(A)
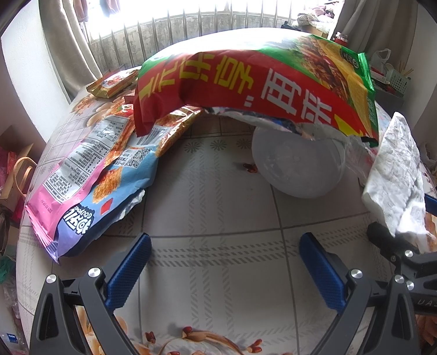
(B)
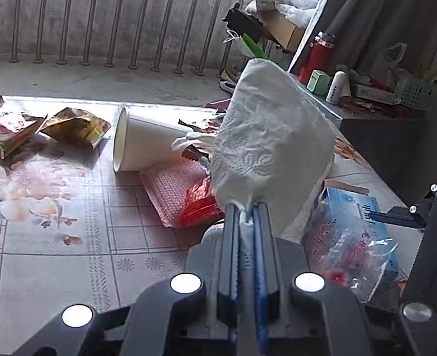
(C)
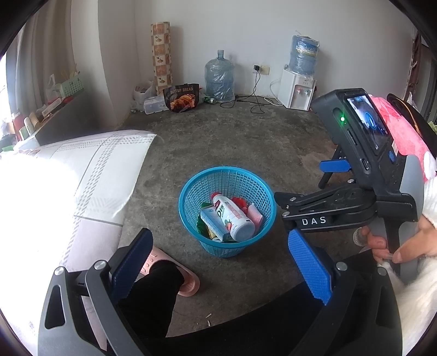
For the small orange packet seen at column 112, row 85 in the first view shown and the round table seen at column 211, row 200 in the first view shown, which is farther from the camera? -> The small orange packet is further.
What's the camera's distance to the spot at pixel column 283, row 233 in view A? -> Its depth is about 0.113m.
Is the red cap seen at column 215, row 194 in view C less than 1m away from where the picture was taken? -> yes
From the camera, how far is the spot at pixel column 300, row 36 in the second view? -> That's 1.357m.
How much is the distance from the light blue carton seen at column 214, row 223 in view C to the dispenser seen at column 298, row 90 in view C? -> Somewhere around 1.449m.
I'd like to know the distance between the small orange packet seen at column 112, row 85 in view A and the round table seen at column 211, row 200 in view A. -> That's roughly 0.265m.
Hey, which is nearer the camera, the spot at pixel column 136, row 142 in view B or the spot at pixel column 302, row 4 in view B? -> It's the spot at pixel column 136, row 142 in view B.
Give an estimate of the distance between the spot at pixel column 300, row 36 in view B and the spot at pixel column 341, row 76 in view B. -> About 0.453m apart.
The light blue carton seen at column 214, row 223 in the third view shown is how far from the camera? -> About 0.516m.
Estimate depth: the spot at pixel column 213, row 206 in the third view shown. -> It's roughly 0.570m from the lens.
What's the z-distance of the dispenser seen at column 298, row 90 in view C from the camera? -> Roughly 1.266m.
